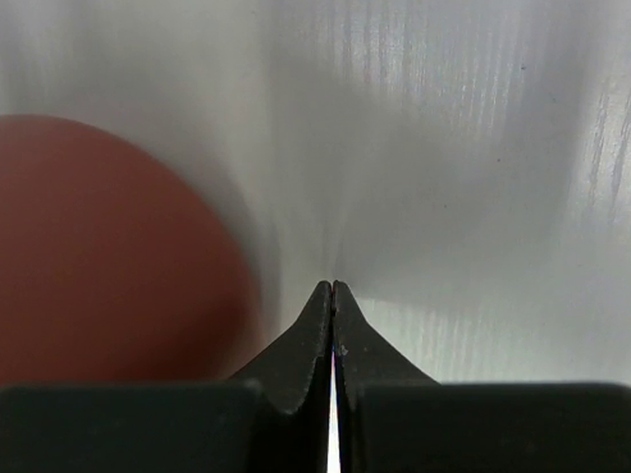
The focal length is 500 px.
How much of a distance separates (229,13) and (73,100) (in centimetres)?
6.7

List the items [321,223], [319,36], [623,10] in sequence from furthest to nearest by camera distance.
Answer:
1. [321,223]
2. [319,36]
3. [623,10]

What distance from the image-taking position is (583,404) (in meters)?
0.033

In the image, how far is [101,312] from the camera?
0.113 metres

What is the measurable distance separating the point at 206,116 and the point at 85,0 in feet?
0.164

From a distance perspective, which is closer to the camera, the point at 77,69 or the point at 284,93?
the point at 284,93

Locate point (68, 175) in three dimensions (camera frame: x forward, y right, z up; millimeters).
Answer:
(130, -63, 16)

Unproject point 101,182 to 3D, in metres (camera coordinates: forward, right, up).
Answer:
(0.133, -0.056, 0.014)

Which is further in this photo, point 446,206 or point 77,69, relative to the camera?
point 77,69

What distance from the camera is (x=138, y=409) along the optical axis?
34mm

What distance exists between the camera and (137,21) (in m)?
0.143

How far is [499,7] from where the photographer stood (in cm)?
10.7

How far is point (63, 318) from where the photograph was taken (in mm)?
107

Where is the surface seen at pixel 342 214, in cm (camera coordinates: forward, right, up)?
(14.3, 0.8, 0.6)

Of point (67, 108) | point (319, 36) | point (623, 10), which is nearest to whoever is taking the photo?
point (623, 10)

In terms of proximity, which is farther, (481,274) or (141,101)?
(141,101)

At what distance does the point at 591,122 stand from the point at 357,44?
58 mm

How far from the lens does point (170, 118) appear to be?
0.499ft

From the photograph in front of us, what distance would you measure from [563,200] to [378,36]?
0.196ft

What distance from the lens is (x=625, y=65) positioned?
0.334 feet

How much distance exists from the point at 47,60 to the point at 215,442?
0.549 ft

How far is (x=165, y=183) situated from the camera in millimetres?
147

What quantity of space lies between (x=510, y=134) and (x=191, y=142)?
0.301 feet
